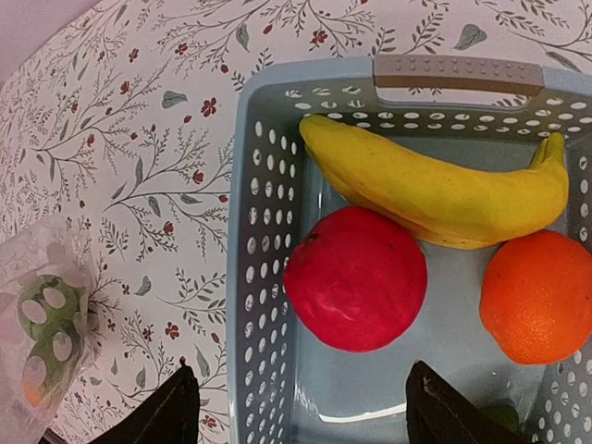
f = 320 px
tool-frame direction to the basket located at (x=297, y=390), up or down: down
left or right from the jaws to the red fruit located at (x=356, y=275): right
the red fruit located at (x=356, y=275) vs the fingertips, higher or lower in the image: higher
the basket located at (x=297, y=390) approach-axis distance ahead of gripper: 80 millimeters
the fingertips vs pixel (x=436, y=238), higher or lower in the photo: lower
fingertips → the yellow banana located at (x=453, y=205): 96 millimeters
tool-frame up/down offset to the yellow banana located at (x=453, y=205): up by 38 millimeters
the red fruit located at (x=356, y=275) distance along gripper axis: 51 millimeters
